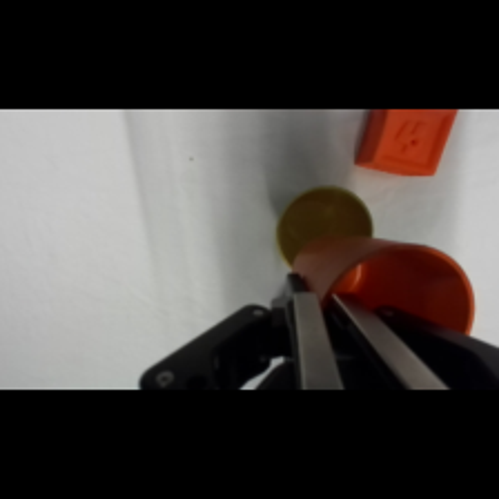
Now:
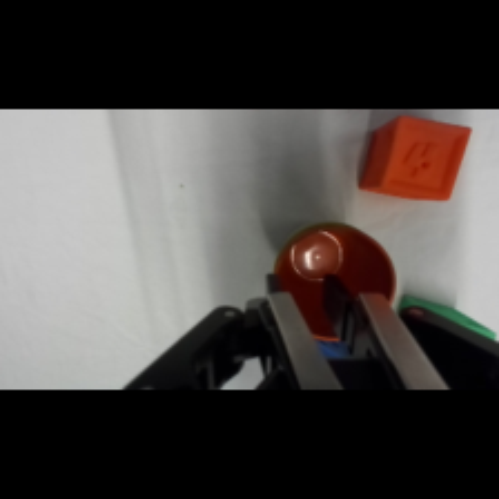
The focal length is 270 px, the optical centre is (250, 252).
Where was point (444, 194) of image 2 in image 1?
[430, 170]
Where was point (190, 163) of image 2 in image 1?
[201, 138]
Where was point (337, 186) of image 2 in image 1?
[335, 161]
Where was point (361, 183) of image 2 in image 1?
[357, 160]
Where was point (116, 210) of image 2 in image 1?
[133, 181]
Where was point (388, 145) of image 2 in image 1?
[382, 123]
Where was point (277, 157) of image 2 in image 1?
[281, 133]
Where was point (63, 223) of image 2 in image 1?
[84, 193]
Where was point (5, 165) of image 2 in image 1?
[30, 137]
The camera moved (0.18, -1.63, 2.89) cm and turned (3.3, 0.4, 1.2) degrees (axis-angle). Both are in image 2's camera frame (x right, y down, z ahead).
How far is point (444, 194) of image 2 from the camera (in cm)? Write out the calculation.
In image 1: (430, 170)
Lens distortion: small
Corrected for the turn = (430, 170) rotated by (-3.3, -0.4, -1.2) degrees = (423, 183)
Disparity in x = 423 − 444 = -21 px
Pixels from centre = 423 − 250 = 173 px
Depth = (focal length × move right − pixels from centre × move ahead) / disparity = (270 × 0.18 − 173 × 2.89) / (-21) = (48.6 − 499.97) / (-21) = -451.37 / (-21) = 21.5 cm
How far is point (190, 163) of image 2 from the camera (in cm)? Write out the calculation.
In image 1: (201, 138)
Lens distortion: small
Corrected for the turn = (201, 138) rotated by (-3.3, -0.4, -1.2) degrees = (198, 157)
Disparity in x = 198 − 190 = 8 px, too small to triangulate
Depth ≈ 26.5 cm
